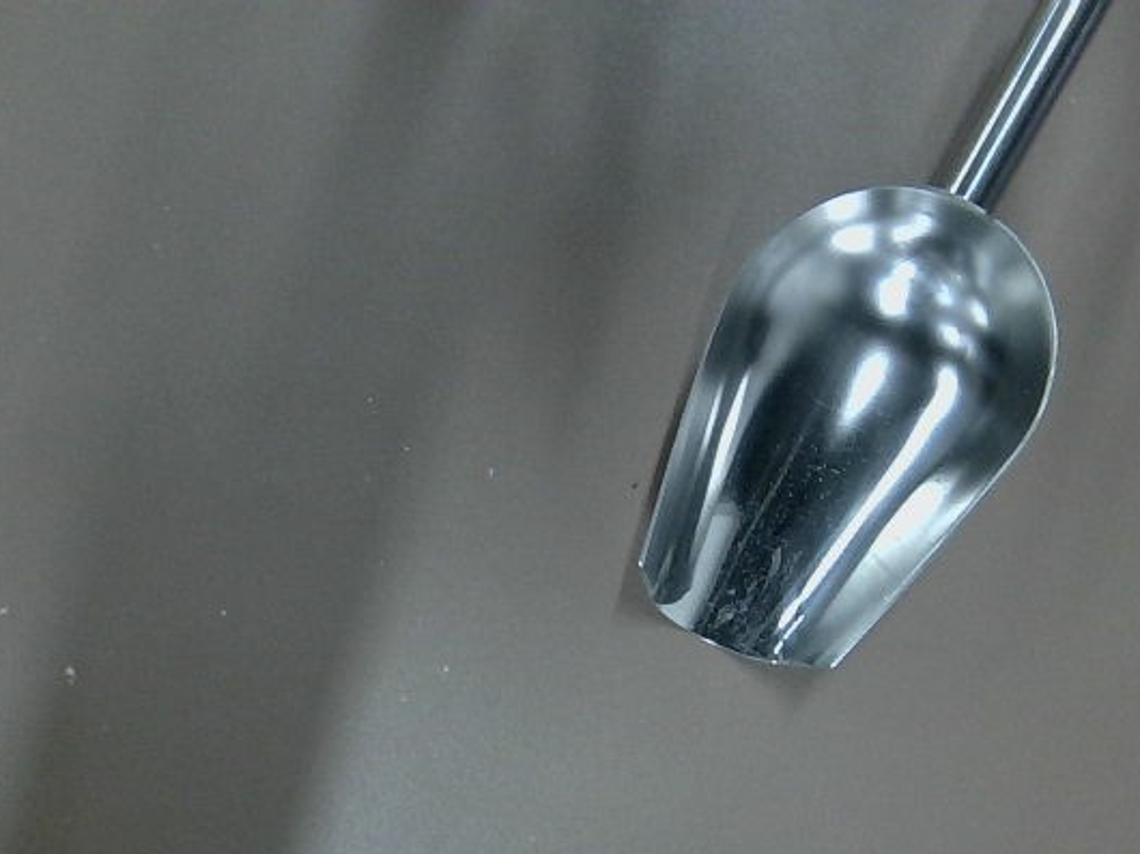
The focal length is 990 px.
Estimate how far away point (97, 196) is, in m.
0.298
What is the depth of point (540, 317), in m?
0.312
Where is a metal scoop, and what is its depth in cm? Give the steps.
Location: (874, 377)
Edges: (753, 256), (1048, 380)
Span in the image = sqrt((1048 - 753)^2 + (380 - 256)^2) = 320 px
Actual span: about 9.1 cm
Distance = focal length * actual span / span in the image = 990 * 9.1 / 320 = 28.2 cm
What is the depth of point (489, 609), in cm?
31.5
